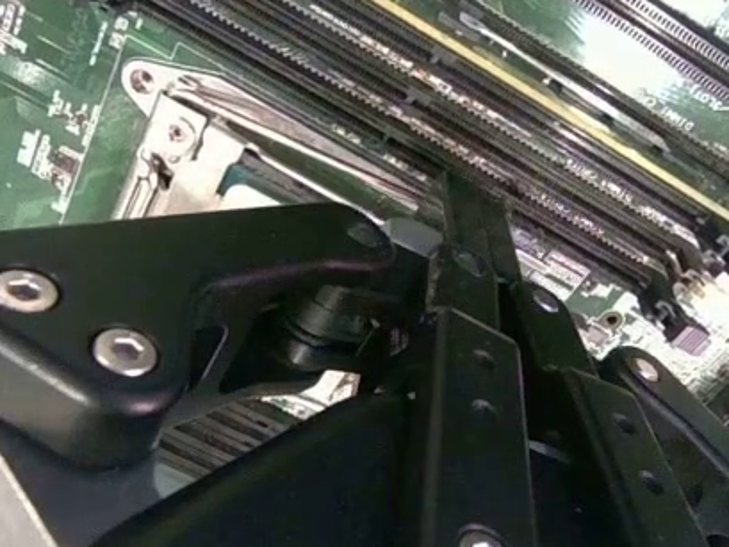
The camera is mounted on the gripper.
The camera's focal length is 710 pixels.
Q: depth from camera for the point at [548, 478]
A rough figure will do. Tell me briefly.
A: Maybe 9 centimeters.
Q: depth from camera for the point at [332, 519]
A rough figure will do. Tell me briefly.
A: 7 centimeters from the camera.
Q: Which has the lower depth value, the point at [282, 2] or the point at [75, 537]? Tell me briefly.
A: Should be the point at [75, 537].
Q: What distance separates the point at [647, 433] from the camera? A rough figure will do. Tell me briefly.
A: 9 centimeters from the camera.
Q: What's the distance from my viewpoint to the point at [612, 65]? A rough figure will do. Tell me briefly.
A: Close to 14 centimeters.
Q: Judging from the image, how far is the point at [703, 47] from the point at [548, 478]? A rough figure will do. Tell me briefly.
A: About 9 centimeters, straight-line.
